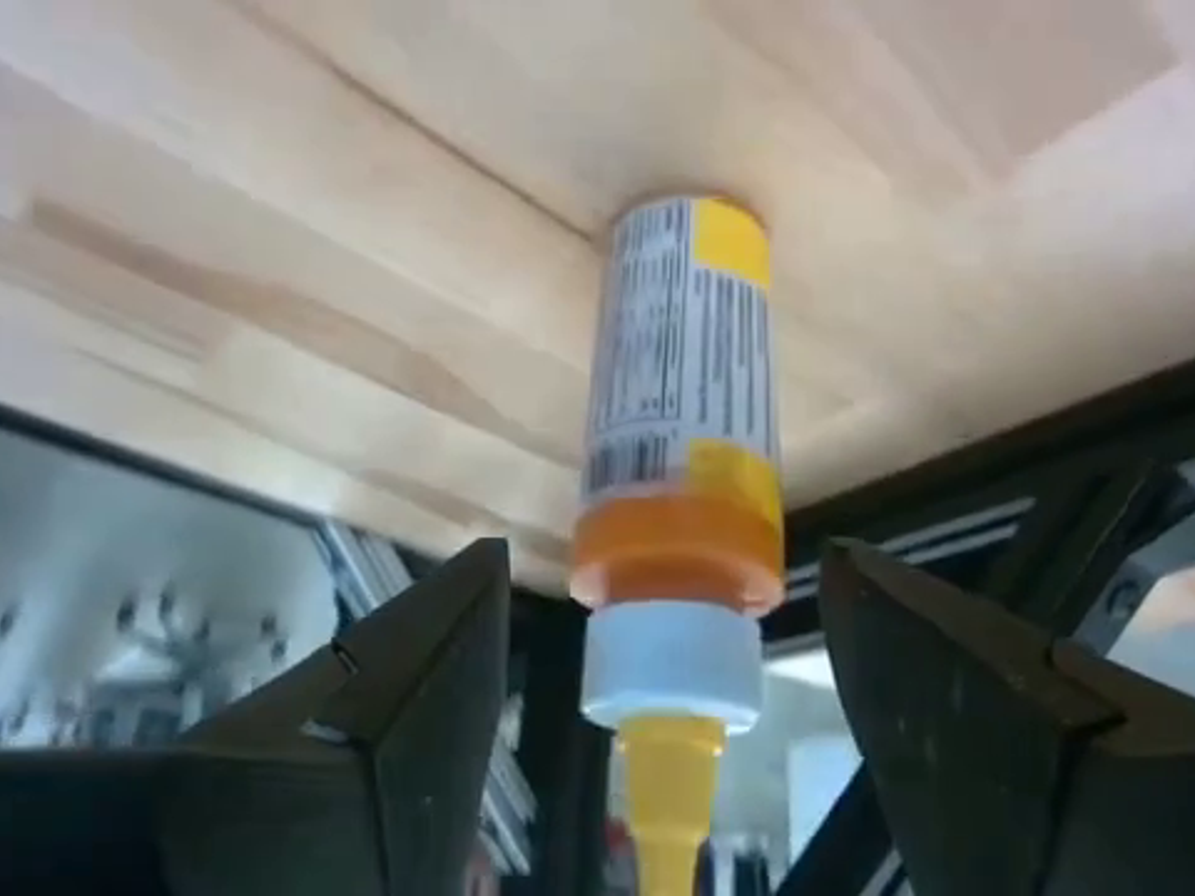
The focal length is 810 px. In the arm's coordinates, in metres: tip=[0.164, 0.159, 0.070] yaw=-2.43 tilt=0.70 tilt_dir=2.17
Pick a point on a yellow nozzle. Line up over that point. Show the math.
Yellow nozzle: pixel (673, 745)
Where the gripper would land: (709, 165)
Offset right in the picture ~ 0.001 m
Offset up in the picture ~ -0.016 m
Picture right, in the arm's axes = (cos(yaw), sin(yaw)) = (cos(-2.43), sin(-2.43)) = (-0.757, -0.653)
Picture up, in the arm's axes = (-sin(yaw), cos(yaw)) = (0.653, -0.757)
Move = offset right * picture right + offset up * picture up = 0.001 * (-0.757, -0.653) + (-0.016) * (0.653, -0.757) = (-0.011, 0.011) m
New position = tip + move = (0.164, 0.159) + (-0.011, 0.011) = (0.153, 0.170) m
Length of the move = sqrt((-0.011)**2 + 0.011**2) = 0.016 m
Already lined up (within 0.02 m)? 0.016 < 0.02, so yes
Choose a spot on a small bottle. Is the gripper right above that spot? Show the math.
Small bottle: pixel (678, 523)
Where the gripper would land: (709, 165)
Offset right in the picture ~ -0.001 m
Offset up in the picture ~ -0.007 m
Picture right, in the arm's axes = (cos(yaw), sin(yaw)) = (cos(-2.43), sin(-2.43)) = (-0.757, -0.653)
Picture up, in the arm's axes = (-sin(yaw), cos(yaw)) = (0.653, -0.757)
Move = offset right * picture right + offset up * picture up = -0.001 * (-0.757, -0.653) + (-0.007) * (0.653, -0.757) = (-0.004, 0.006) m
New position = tip + move = (0.164, 0.159) + (-0.004, 0.006) = (0.160, 0.165) m
Length of the move = sqrt((-0.004)**2 + 0.006**2) = 0.007 m
Lined up (within 0.02 m)? 0.007 < 0.02, so yes
